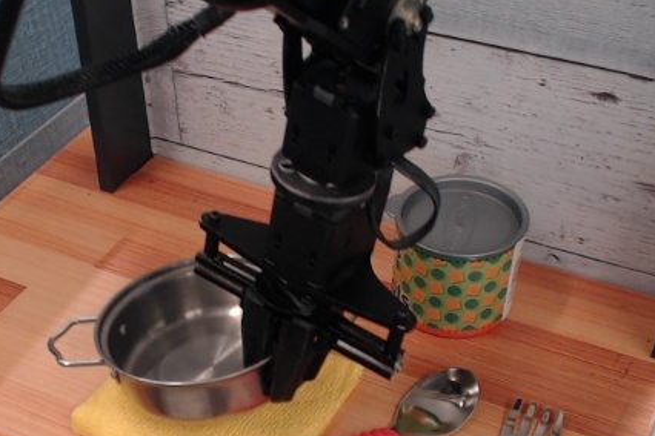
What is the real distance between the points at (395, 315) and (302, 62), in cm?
10.1
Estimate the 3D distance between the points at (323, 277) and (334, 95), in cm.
7.3
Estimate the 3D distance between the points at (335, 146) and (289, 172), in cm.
2.3
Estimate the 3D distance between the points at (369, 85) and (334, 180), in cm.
3.5
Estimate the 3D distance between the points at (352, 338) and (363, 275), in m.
0.026
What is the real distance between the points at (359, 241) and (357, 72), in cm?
7.0
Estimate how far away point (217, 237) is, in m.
0.388
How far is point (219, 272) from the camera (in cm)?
40.2
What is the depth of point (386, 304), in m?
0.368
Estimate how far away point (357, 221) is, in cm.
36.5
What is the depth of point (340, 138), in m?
0.325
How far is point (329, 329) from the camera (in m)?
0.381
